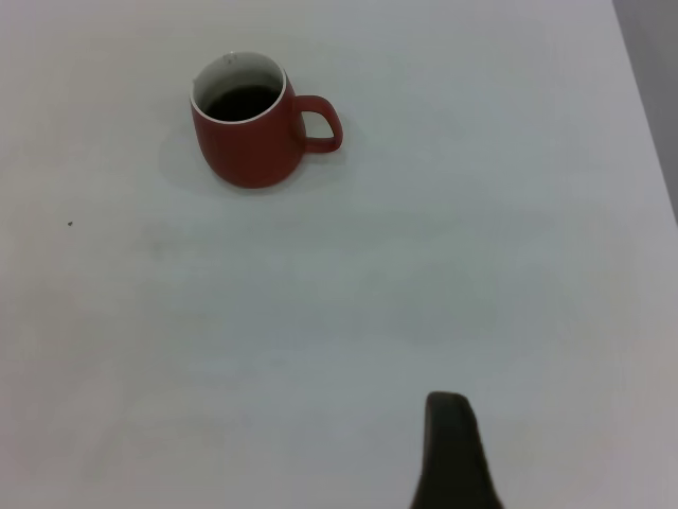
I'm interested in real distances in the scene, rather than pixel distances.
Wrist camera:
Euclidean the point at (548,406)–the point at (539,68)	0.34 metres.
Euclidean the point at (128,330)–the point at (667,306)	0.42 metres.
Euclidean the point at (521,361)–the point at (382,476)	0.14 metres.
